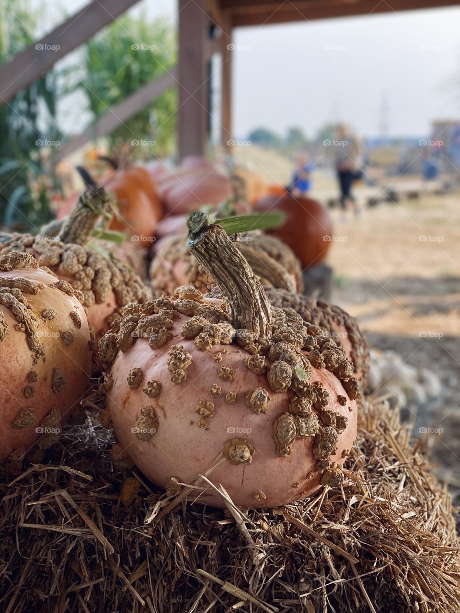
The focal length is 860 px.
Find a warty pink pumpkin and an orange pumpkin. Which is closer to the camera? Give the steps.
Warty pink pumpkin: at (229, 387), depth ~ 94.7 cm
Orange pumpkin: at (135, 202), depth ~ 170.2 cm
Depths: 94.7 < 170.2
Closer to the camera: warty pink pumpkin
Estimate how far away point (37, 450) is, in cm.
97.9
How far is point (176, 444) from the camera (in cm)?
94.3
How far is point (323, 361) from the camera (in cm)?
99.0
